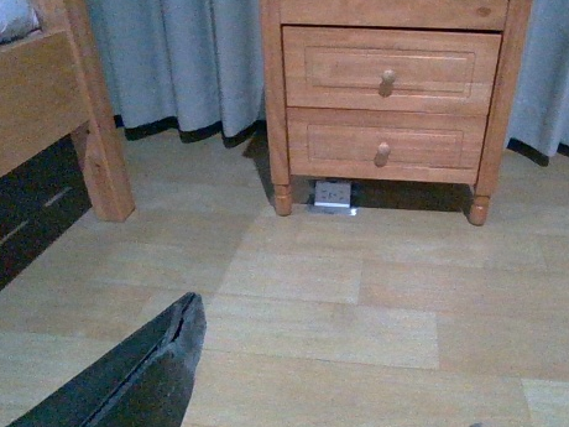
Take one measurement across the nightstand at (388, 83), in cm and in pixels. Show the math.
Real size: about 43.9 cm
Endpoints: (264, 77), (514, 90)
Apparent size = sqrt((514 - 264)^2 + (90 - 77)^2) = 250 px
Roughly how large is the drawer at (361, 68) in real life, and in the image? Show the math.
Real size: about 36.4 cm
Endpoints: (284, 65), (493, 74)
Apparent size = sqrt((493 - 284)^2 + (74 - 65)^2) = 209 px
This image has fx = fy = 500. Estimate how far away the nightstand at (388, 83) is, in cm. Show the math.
Depth = focal length * real size / apparent size = 500 * 43.9 / 250 = 87.8 cm
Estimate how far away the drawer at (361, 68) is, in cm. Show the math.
Depth = focal length * real size / apparent size = 500 * 36.4 / 209 = 87.1 cm
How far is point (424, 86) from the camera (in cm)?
87.1
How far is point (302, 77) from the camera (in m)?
0.881
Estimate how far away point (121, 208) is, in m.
1.004
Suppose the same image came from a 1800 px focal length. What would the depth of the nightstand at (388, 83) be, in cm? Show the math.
Depth = focal length * real size / apparent size = 1800 * 43.9 / 250 = 316.1 cm
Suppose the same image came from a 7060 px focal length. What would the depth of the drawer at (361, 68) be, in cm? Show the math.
Depth = focal length * real size / apparent size = 7060 * 36.4 / 209 = 1229.6 cm
